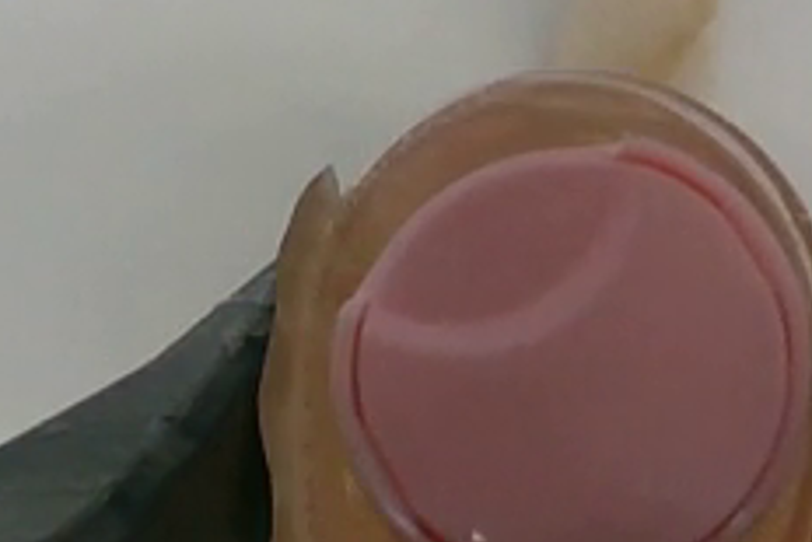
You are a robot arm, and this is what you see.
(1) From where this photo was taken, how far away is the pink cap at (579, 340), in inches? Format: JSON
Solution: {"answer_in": 3.8}
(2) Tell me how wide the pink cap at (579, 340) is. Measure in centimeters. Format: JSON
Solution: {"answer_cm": 3.4}
